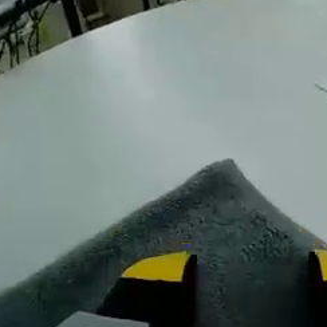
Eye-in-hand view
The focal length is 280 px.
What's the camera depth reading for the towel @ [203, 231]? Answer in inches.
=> Approx. 6.5 inches
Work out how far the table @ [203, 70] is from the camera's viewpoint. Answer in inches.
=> Approx. 12.1 inches
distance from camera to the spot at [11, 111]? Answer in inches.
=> Approx. 14.3 inches
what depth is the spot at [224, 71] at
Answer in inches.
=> Approx. 11.5 inches
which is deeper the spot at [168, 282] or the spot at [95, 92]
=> The spot at [95, 92]
